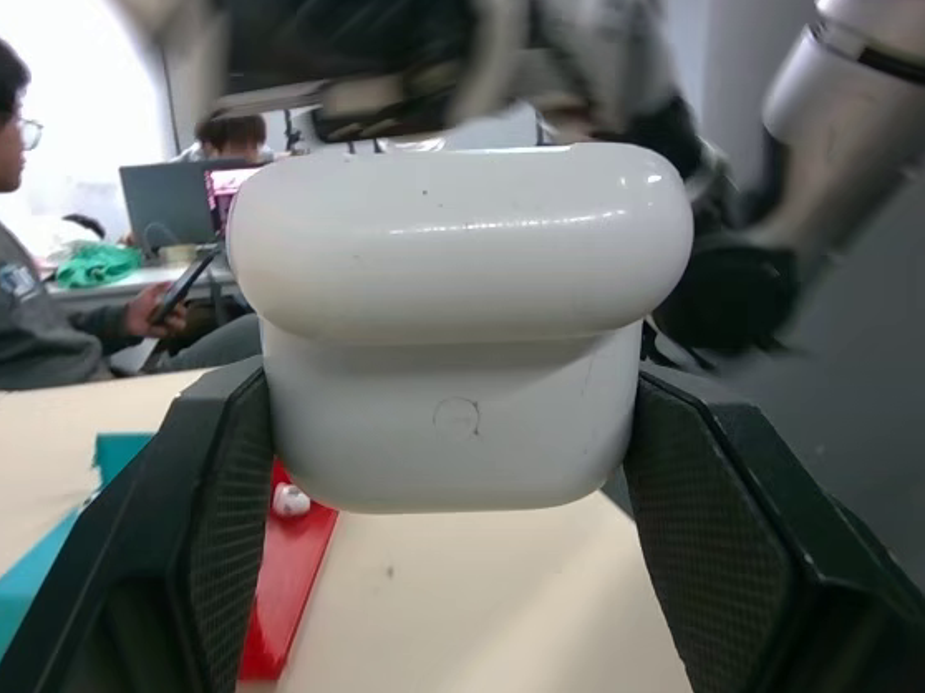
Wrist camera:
The physical width of the white case comes out to 50 mm.
Seen from the camera, the white case lies at a depth of 77 mm.
